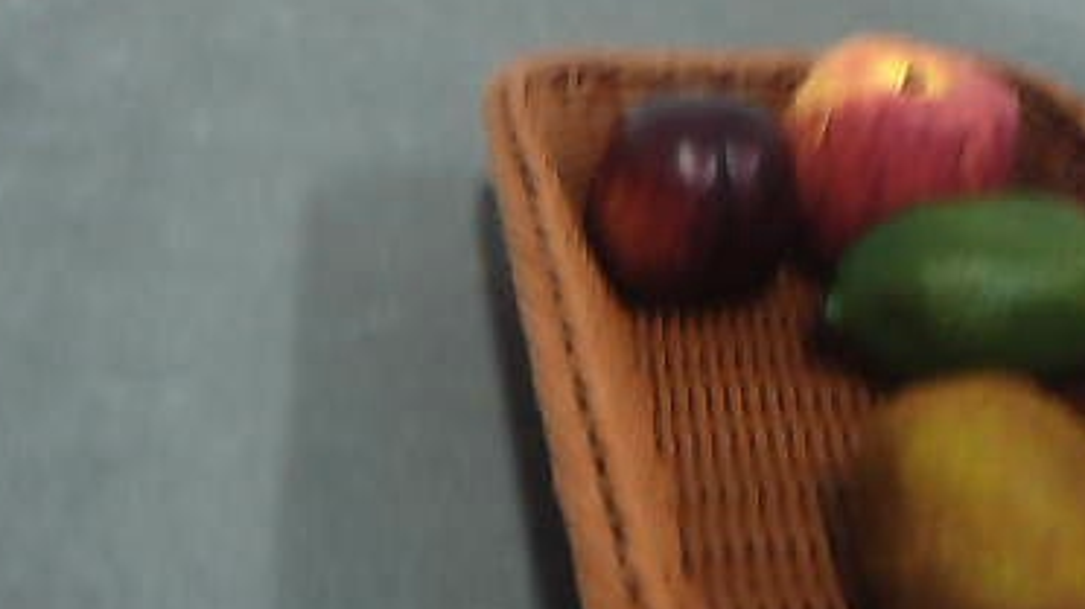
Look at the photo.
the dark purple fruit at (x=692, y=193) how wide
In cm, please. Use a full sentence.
The physical width of the dark purple fruit at (x=692, y=193) comes out to 6.2 centimetres.
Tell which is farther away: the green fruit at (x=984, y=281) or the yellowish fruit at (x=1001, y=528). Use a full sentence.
Measured from the camera, the farther of the green fruit at (x=984, y=281) and the yellowish fruit at (x=1001, y=528) is the green fruit.
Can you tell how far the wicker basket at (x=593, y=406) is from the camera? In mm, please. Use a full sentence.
Measured from the camera, the wicker basket at (x=593, y=406) is 270 millimetres away.
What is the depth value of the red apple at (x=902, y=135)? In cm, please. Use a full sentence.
The z-distance from the camera to the red apple at (x=902, y=135) is 37.8 centimetres.
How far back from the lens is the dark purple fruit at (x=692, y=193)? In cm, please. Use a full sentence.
From where the picture was taken, the dark purple fruit at (x=692, y=193) is about 37.3 centimetres away.
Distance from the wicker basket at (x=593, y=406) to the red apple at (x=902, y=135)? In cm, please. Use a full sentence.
Measured point to point, the red apple at (x=902, y=135) and the wicker basket at (x=593, y=406) are 16.0 centimetres apart.
